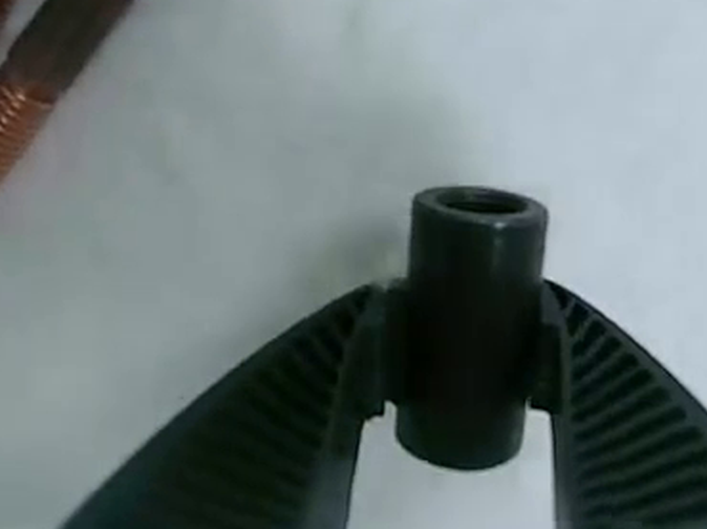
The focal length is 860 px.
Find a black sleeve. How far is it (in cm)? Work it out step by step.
Location: (474, 300)
Edges: (459, 469), (482, 187)
Apparent size = sqrt((482 - 459)^2 + (469 - 187)^2) = 283 px
Real size ≈ 4.1 cm
Distance from the camera = focal length * real size / apparent size = 860 * 4.1 / 283 = 12.5 cm
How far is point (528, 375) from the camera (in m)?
0.124
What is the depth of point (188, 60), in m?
0.138
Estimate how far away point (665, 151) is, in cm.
14.0
